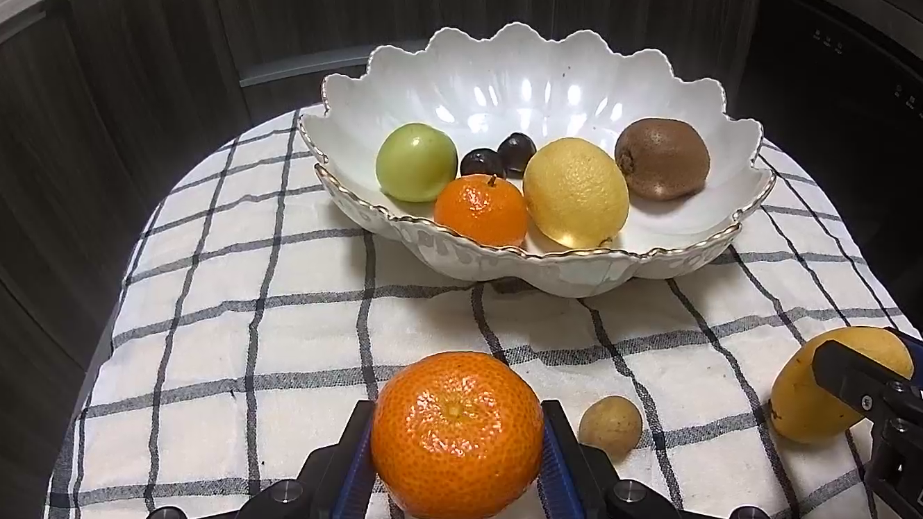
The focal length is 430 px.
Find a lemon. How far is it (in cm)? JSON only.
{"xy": [575, 189], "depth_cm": 19.6}
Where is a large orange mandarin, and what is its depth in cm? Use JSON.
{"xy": [455, 440], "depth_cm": 9.1}
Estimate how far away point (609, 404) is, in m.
0.158
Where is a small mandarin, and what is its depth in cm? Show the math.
Position in the image: (483, 208)
Opposite edges: (444, 188), (527, 228)
Span in pixels = sqrt((527 - 444)^2 + (228 - 188)^2) = 92 px
True span ≈ 4.5 cm
Depth = focal length * true span / span in pixels = 430 * 4.5 / 92 = 21.0 cm
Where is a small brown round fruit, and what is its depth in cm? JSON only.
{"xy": [660, 155], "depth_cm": 22.1}
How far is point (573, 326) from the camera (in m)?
0.205
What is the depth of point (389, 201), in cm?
24.3
